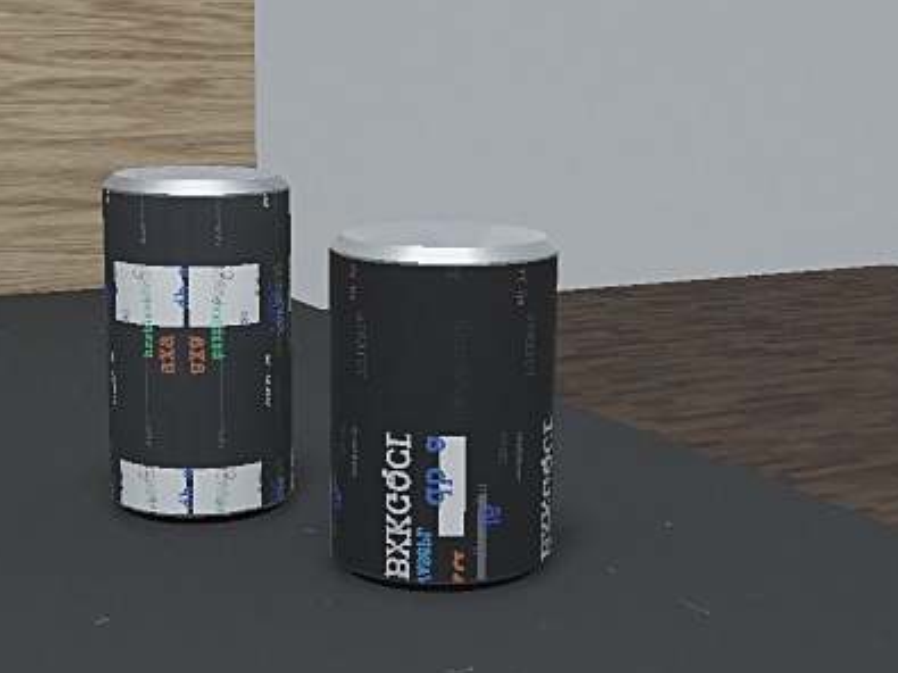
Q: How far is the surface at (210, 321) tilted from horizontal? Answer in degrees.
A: 90
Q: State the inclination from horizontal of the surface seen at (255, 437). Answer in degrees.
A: 90
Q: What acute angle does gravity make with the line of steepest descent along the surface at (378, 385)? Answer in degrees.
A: 0
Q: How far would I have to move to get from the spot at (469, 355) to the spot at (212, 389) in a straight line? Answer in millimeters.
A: 116
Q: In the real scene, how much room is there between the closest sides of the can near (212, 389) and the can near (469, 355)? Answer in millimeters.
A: 41
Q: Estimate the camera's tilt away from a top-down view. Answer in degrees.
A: 79
